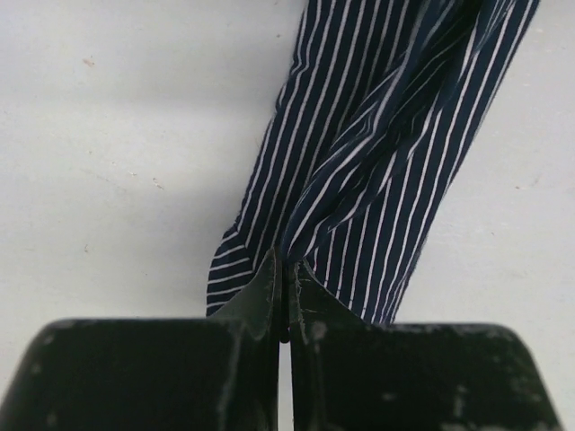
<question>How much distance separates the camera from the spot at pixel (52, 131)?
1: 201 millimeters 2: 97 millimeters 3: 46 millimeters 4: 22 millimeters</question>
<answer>1: 201 millimeters</answer>
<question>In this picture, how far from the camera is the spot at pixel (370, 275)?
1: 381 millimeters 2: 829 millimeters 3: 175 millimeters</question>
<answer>3: 175 millimeters</answer>
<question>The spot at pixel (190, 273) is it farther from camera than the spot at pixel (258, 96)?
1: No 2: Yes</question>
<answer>2: Yes</answer>
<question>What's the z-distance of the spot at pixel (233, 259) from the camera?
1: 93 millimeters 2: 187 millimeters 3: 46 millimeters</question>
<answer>2: 187 millimeters</answer>
